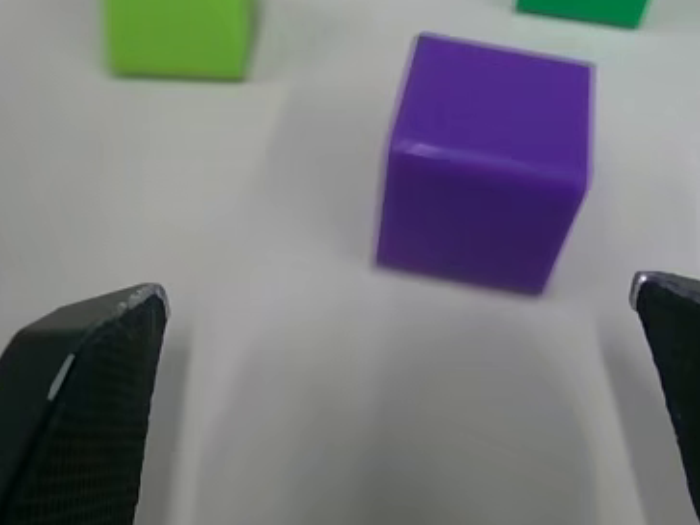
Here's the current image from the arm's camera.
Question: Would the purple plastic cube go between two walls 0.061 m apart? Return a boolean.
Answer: true

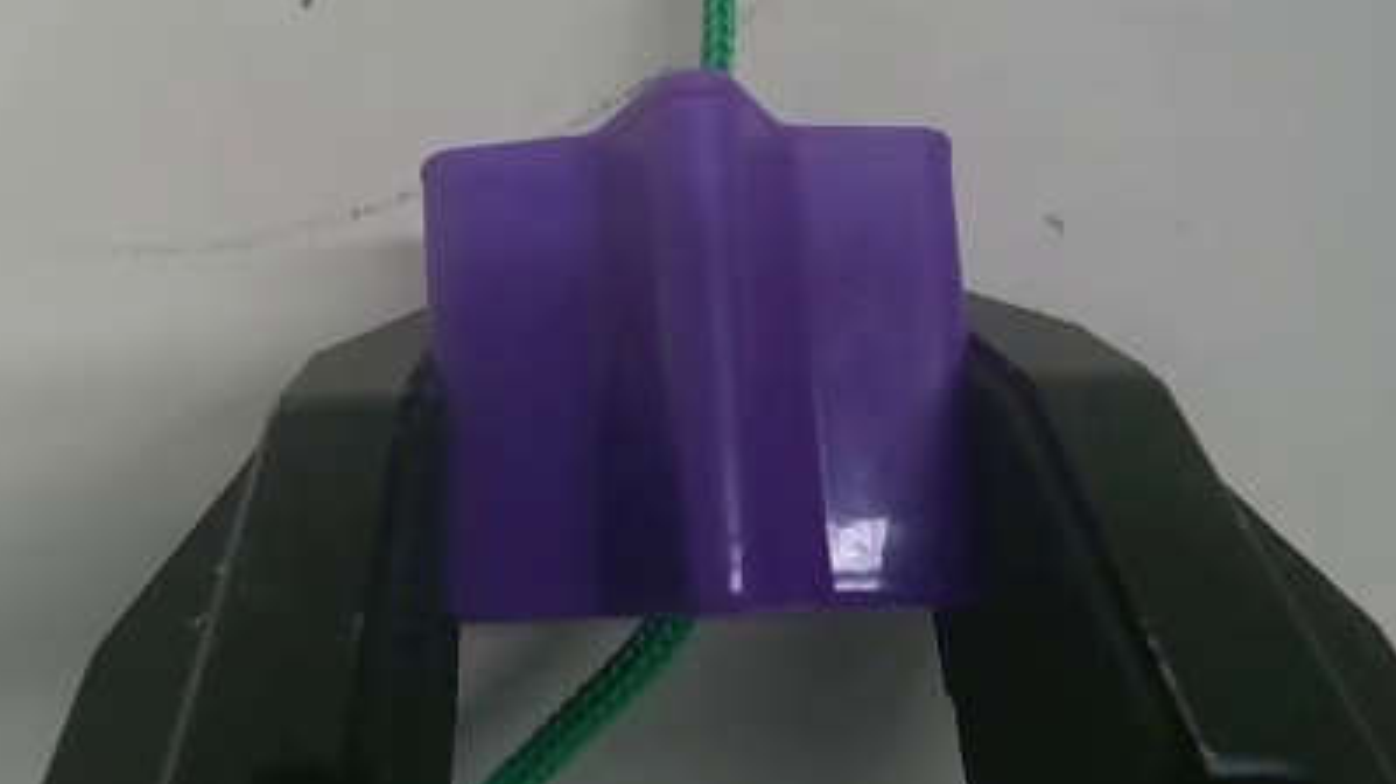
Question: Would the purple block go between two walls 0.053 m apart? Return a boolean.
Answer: true

